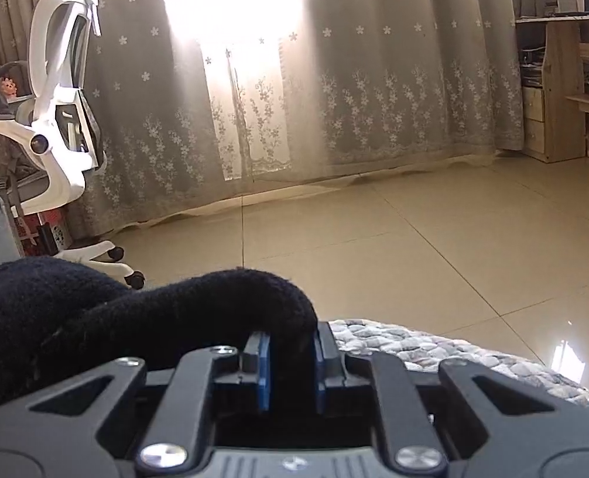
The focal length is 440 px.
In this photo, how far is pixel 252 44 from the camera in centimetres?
167.9

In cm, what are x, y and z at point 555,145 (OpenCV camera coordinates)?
(126.9, -44.5, 180.5)

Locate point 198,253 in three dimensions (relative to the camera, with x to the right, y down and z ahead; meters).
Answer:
(-0.350, 0.054, 1.572)

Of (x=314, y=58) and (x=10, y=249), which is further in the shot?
(x=314, y=58)

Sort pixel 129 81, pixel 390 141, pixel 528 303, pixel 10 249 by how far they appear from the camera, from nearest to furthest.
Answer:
pixel 10 249, pixel 528 303, pixel 129 81, pixel 390 141

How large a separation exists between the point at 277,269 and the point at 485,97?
4.230 feet

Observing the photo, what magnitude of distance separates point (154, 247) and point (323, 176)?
31.46 inches

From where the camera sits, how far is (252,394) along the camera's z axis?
90 millimetres

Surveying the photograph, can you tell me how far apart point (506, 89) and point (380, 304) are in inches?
54.45

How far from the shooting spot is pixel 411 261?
1.259 m

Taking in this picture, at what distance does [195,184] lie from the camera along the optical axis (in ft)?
6.137

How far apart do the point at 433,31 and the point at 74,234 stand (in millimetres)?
1850

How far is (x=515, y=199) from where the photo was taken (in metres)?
1.524

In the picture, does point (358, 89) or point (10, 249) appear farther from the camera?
point (358, 89)

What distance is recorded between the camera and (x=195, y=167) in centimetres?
184.3

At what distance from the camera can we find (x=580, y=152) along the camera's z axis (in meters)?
1.821

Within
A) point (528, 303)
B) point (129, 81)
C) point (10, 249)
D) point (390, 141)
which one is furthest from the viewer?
point (390, 141)

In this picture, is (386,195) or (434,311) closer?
(434,311)

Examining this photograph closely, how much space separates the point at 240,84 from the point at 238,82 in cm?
1.1

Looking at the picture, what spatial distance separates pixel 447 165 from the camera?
1.986 metres

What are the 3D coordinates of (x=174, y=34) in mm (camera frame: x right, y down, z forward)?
(-495, -844, 1612)

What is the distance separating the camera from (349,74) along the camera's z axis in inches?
68.76

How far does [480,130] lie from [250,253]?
123.1cm
